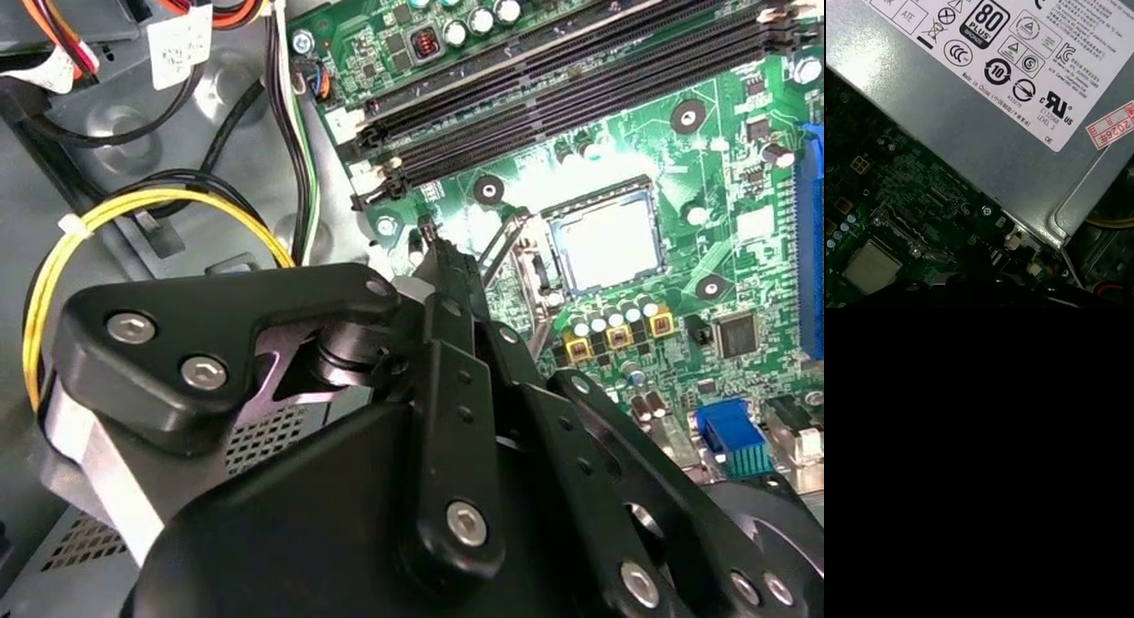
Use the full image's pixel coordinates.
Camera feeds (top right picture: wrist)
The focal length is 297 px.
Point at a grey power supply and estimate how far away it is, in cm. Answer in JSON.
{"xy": [977, 64], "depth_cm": 7.7}
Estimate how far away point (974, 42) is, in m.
0.077
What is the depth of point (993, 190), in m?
0.076
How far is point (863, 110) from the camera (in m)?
0.218
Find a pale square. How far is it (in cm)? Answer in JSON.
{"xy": [872, 266], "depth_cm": 20.8}
